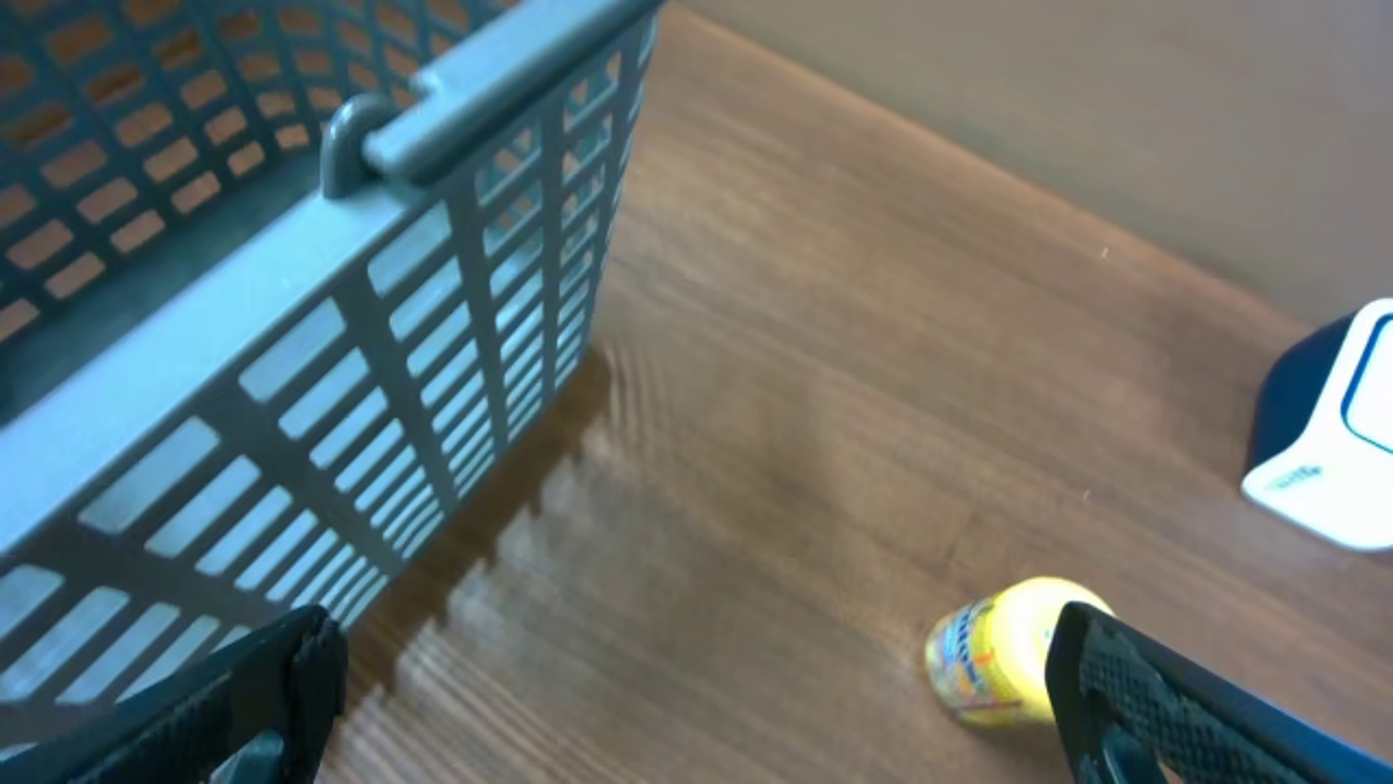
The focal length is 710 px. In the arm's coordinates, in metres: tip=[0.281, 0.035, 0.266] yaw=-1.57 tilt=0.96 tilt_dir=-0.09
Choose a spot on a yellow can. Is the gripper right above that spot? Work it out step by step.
Yellow can: at (989, 641)
Spot straight below the gripper: (617, 738)
Error right in the picture ≈ 0.156 m
Error up in the picture ≈ 0.036 m
Picture right, in the arm's axes = (cos(yaw), sin(yaw)) = (cos(-1.57), sin(-1.57)) = (0.001, -1.000)
Picture up, in the arm's axes = (-sin(yaw), cos(yaw)) = (1.000, 0.001)
Move = error right × picture right + error up × picture up = 0.156 × (0.001, -1.000) + 0.036 × (1.000, 0.001) = (0.036, -0.156) m
Target = tip + move = (0.281, 0.035) + (0.036, -0.156) = (0.317, -0.121) m
Length of the move = √(0.036² + (-0.156)²) = 0.160 m
Lined up (within 0.02 m)? 0.160 ≥ 0.02, so no
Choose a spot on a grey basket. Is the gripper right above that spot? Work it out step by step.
Grey basket: at (312, 380)
Spot straight below the gripper: (617, 738)
Error right in the picture ≈ -0.084 m
Error up in the picture ≈ 0.066 m
Picture right, in the arm's axes = (cos(yaw), sin(yaw)) = (cos(-1.57), sin(-1.57)) = (0.001, -1.000)
Picture up, in the arm's axes = (-sin(yaw), cos(yaw)) = (1.000, 0.001)
Move = error right × picture right + error up × picture up = -0.084 × (0.001, -1.000) + 0.066 × (1.000, 0.001) = (0.066, 0.084) m
Target = tip + move = (0.281, 0.035) + (0.066, 0.084) = (0.347, 0.119) m
Length of the move = √(0.066² + 0.084²) = 0.107 m
Lined up (within 0.02 m)? 0.107 ≥ 0.02, so no
